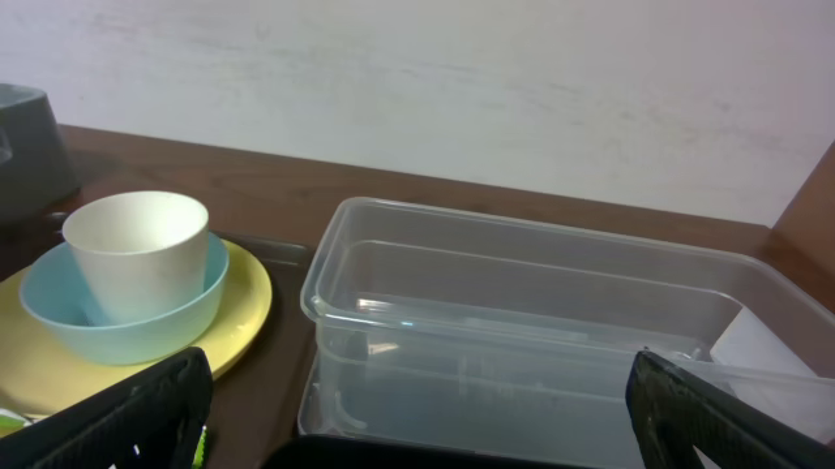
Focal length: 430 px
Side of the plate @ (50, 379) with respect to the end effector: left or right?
Looks like left.

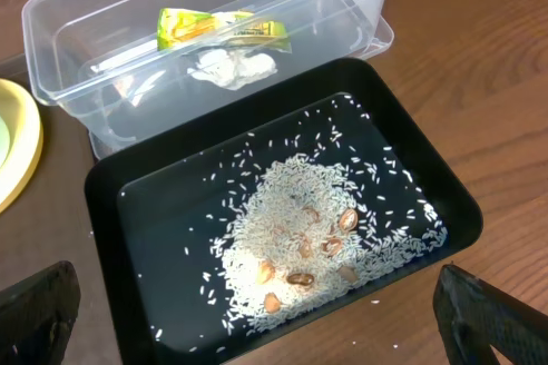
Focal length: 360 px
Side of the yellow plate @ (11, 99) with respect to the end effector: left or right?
Looks like left.

